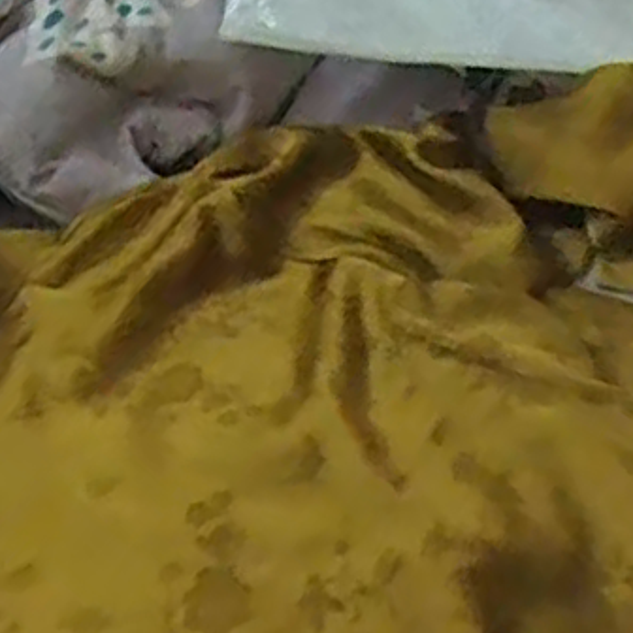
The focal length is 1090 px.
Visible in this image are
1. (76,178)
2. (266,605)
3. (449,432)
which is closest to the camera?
(266,605)

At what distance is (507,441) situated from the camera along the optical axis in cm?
60.3

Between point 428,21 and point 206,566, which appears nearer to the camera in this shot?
point 206,566

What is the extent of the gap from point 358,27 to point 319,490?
1.036 ft

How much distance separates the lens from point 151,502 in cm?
58.1

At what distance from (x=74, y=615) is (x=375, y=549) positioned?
0.149 metres

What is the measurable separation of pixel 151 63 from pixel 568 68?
26.9 cm

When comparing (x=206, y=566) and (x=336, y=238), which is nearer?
(x=206, y=566)

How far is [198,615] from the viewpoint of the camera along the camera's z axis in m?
0.546

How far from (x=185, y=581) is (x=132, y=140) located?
0.288m

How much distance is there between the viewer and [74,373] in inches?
25.06

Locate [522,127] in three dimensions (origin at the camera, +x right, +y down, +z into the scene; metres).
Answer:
(0.130, -0.119, 0.671)

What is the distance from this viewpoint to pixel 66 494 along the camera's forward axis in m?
0.585

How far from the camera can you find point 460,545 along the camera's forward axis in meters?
0.565

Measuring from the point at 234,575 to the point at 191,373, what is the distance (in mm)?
118

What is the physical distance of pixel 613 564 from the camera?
1.876ft

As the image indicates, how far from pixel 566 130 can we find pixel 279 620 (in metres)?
0.329

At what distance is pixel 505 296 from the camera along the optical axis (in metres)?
0.628

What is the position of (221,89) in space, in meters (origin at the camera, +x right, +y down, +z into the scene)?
(-0.064, -0.151, 0.719)

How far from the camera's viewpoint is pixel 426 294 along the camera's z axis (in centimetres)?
64.1

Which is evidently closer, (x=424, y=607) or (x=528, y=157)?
(x=424, y=607)

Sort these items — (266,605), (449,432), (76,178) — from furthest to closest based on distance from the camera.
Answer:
(76,178), (449,432), (266,605)

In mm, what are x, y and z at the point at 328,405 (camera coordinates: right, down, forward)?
(7, 48, 603)
